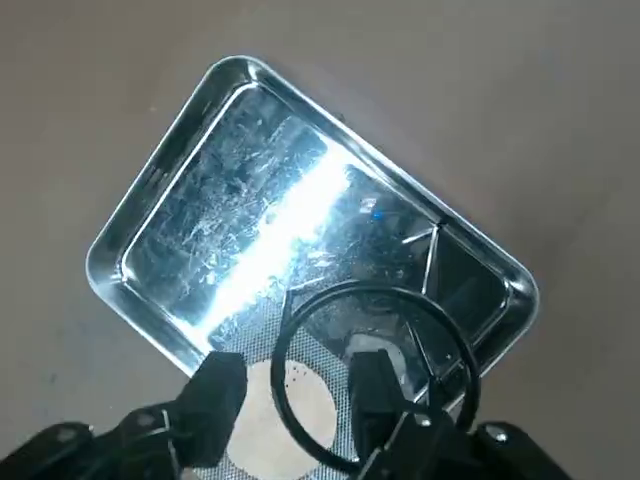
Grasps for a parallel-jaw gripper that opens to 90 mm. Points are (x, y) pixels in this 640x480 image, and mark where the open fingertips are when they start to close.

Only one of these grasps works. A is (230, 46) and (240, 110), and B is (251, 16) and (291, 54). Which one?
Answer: A

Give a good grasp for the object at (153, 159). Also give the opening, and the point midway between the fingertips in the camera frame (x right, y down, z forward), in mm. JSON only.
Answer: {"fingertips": [[313, 148], [352, 102]], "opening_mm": 40, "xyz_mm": [6, -80, 260]}

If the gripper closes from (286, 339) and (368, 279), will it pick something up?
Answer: Yes

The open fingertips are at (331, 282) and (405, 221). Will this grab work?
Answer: No

